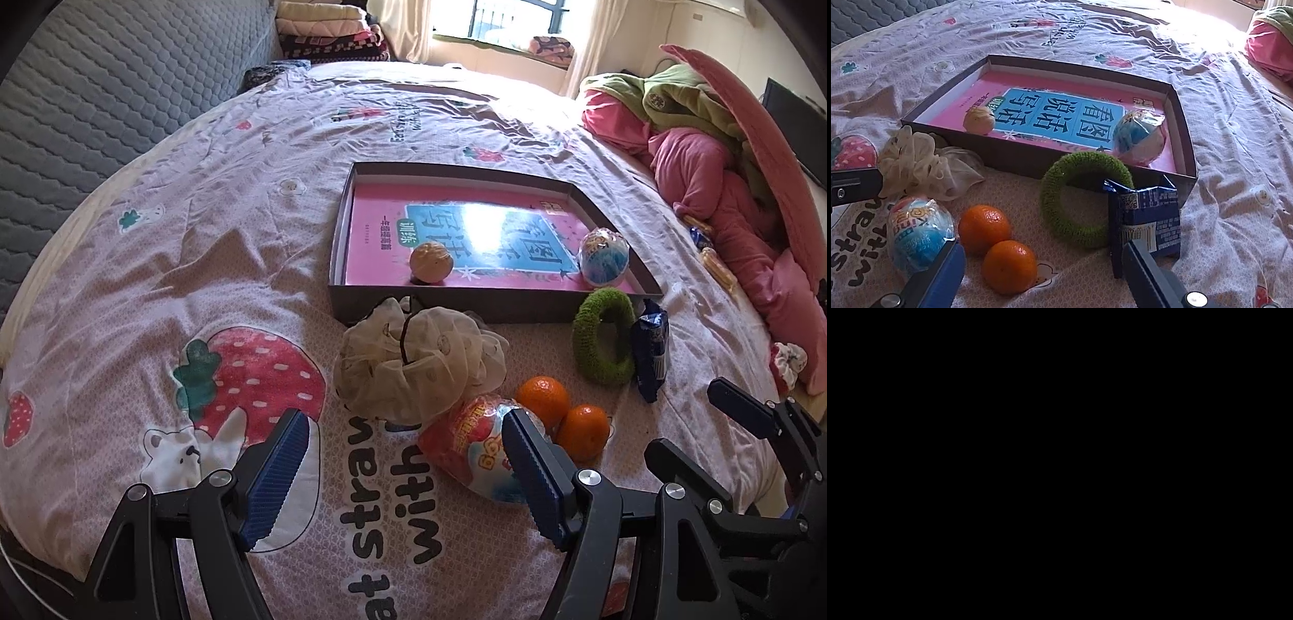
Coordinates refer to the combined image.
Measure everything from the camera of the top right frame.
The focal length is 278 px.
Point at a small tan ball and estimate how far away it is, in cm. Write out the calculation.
Location: (979, 119)
Edges: (963, 121), (995, 121)
Size in pixels = 995 - 963 = 32 px
Physical size: about 3.5 cm
Depth = focal length * physical size / size in pixels = 278 * 3.5 / 32 = 30.4 cm
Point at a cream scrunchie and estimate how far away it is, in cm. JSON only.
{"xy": [922, 166], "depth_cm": 19.7}
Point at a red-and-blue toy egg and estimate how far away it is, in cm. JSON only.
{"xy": [920, 233], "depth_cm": 16.2}
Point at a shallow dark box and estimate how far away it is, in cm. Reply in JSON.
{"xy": [1182, 127], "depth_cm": 29.7}
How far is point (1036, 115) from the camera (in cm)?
33.5
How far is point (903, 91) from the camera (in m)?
0.373
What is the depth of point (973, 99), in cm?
36.6
